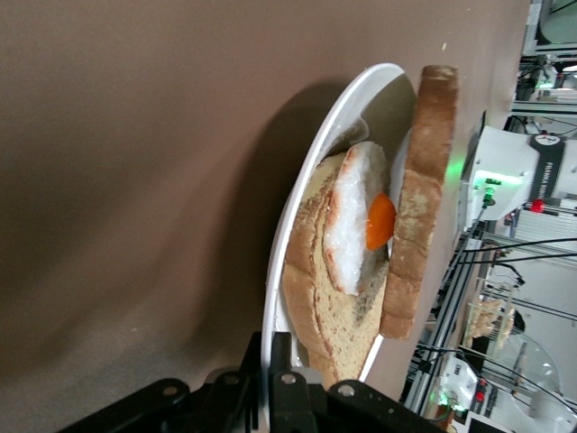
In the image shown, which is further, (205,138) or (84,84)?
(205,138)

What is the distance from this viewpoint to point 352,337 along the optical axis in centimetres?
20.9

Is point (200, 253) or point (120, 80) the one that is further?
point (200, 253)

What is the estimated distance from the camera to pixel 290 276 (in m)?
0.162

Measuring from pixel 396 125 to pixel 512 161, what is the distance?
1.856 ft

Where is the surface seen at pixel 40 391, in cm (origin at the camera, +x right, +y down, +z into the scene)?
(-7.4, 5.1, 10.2)

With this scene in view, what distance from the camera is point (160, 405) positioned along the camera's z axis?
0.103 m

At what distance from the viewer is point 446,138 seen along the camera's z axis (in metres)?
0.152

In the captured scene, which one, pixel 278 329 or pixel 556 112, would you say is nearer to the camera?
pixel 278 329

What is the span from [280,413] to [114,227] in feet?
0.247

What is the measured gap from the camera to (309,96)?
0.187 metres

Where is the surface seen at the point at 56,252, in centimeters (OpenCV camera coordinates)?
(-6.7, 0.9, 9.8)

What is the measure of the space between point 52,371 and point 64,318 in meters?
0.016

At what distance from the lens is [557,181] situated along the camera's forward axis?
636 millimetres

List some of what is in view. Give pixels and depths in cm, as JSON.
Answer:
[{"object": "egg slice", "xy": [356, 225], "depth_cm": 18.1}]

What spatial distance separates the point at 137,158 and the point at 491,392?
5.014 feet

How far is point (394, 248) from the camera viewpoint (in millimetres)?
180

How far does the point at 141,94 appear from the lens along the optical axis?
4.32 inches
